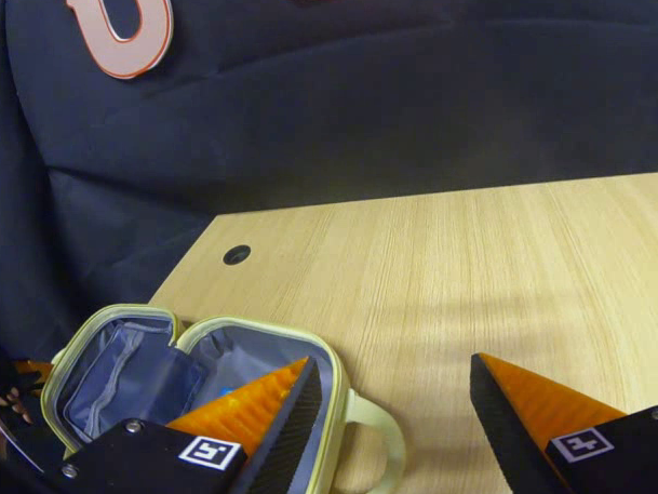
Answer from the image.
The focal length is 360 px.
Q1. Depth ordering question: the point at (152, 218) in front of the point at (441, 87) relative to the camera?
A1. no

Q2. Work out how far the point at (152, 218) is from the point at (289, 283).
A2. 34 cm

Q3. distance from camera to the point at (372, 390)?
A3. 34 cm

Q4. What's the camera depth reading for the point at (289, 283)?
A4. 51 cm

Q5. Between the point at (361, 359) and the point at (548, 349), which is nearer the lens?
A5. the point at (548, 349)

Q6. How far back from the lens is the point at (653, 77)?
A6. 25 cm

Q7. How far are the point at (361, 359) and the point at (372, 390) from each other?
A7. 5 cm

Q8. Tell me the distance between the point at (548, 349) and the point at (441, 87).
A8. 38 cm

